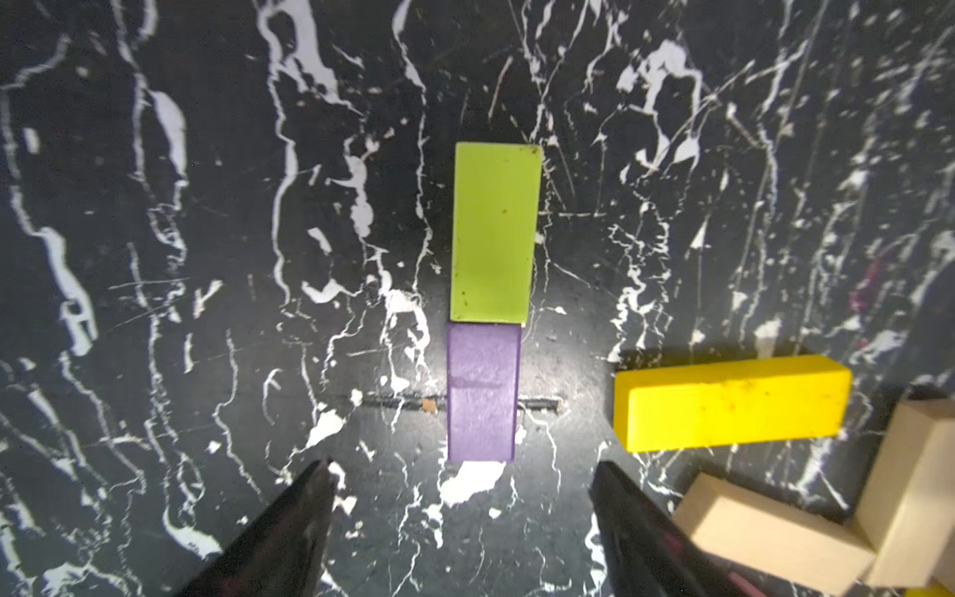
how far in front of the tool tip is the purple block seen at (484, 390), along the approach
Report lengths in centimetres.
4.2

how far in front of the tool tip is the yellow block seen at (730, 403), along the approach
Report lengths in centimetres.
4.2

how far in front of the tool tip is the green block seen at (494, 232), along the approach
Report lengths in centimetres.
5.4

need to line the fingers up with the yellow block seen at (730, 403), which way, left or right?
right

